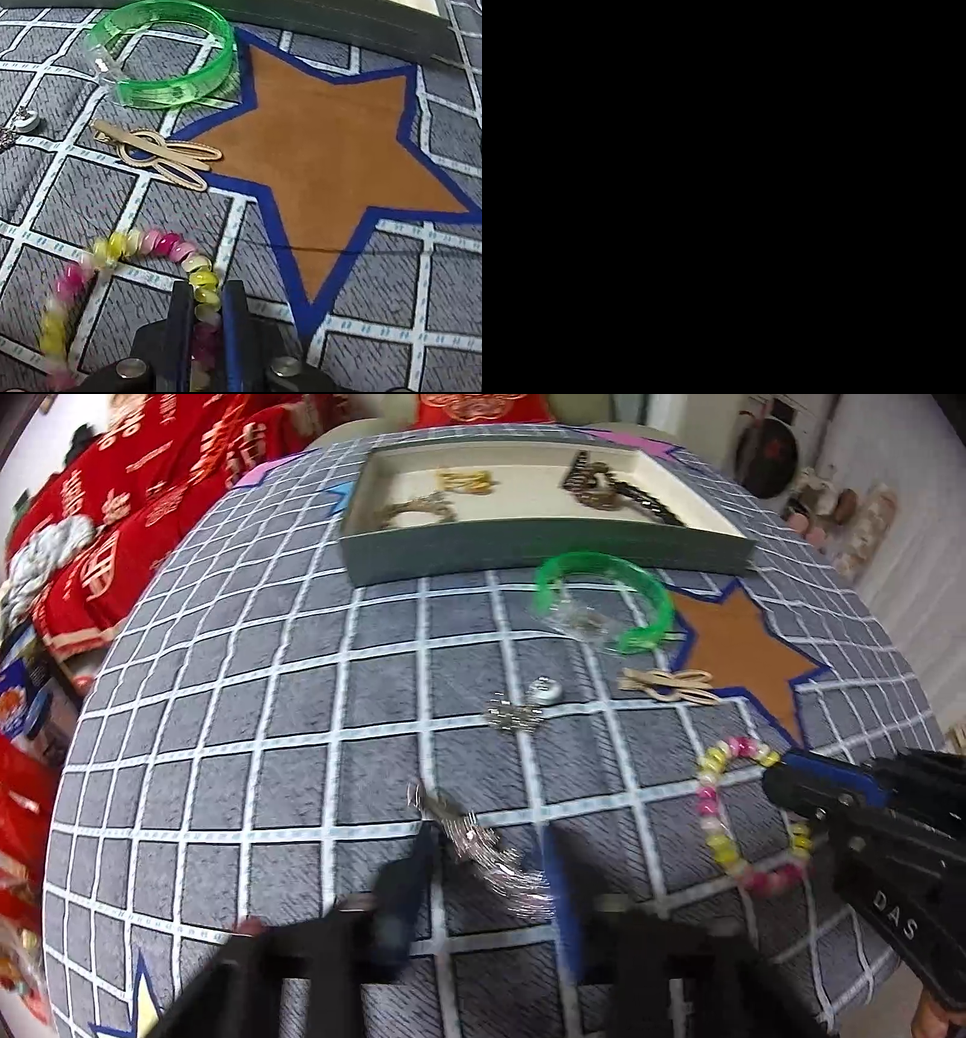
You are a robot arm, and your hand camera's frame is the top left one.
* **the button at (x=27, y=123)–the gold hair clip at (x=158, y=154) distance (mm):** 65
* **the point at (x=229, y=155)–the point at (x=152, y=367) distance (mm):** 97
* **the point at (x=272, y=168)–the point at (x=300, y=357) distance (mm):** 75
* **the point at (x=336, y=255)–the point at (x=172, y=180) distance (mm):** 70
* **the button at (x=27, y=123) camera distance (mm):** 153
* **closer to camera (the point at (x=300, y=357) vs the gold hair clip at (x=158, y=154)):** point at (x=300, y=357)
